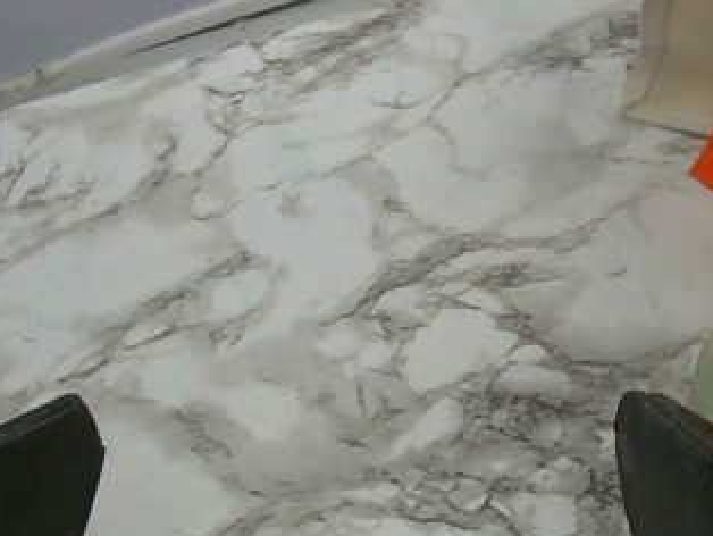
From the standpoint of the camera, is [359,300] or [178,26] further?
[178,26]

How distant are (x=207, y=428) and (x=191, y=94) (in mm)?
229

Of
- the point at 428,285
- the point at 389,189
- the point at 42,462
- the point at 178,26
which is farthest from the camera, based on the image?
the point at 178,26

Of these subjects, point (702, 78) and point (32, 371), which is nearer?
point (702, 78)

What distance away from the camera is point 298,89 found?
0.561m

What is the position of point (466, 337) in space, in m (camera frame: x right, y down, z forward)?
(0.057, 0.036, 0.453)

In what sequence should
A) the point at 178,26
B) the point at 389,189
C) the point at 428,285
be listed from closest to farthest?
the point at 428,285, the point at 389,189, the point at 178,26

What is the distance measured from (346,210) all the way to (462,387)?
0.128 metres

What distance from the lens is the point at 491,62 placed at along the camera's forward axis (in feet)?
1.756

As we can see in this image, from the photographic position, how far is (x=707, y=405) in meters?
0.289

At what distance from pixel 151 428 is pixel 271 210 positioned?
14.0cm

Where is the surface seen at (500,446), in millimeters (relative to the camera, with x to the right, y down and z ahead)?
(69, 86, 421)

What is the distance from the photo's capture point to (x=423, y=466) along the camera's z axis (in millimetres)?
426

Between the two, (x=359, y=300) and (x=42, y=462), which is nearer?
(x=42, y=462)

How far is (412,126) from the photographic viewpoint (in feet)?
1.725

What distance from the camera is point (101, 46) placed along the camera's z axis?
24.82 inches

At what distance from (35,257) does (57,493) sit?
17.42 inches

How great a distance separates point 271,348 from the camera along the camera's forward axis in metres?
0.476

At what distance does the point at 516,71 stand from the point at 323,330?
7.64 inches

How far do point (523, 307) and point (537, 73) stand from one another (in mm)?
153

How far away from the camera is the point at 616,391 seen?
420 mm

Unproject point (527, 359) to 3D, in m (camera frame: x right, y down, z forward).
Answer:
(0.086, 0.046, 0.439)

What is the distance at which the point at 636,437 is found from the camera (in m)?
0.138
